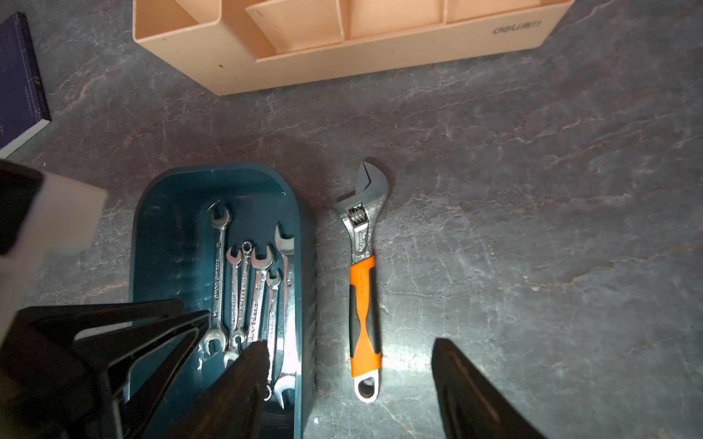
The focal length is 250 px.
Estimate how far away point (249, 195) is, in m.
0.27
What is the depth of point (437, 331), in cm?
22.1
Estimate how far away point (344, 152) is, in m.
0.25
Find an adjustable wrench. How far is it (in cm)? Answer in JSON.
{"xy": [357, 211], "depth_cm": 23.4}
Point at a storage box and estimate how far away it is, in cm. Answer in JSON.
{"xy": [240, 44], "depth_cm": 20.7}
